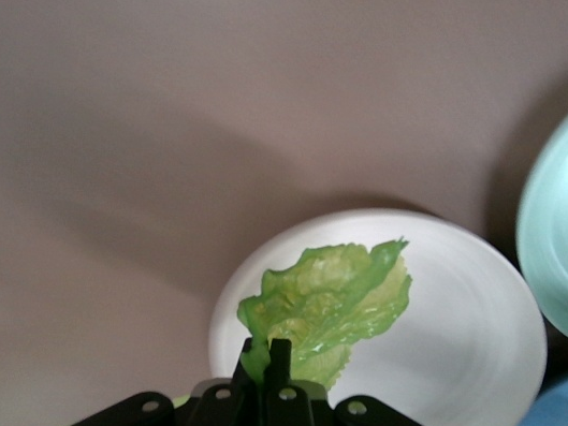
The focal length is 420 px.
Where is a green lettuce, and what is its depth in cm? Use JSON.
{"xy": [332, 303], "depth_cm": 16.7}
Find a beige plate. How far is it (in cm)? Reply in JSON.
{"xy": [461, 367], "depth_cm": 30.4}
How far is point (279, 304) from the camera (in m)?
0.167
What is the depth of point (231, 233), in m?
0.301
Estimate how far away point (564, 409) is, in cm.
30.5
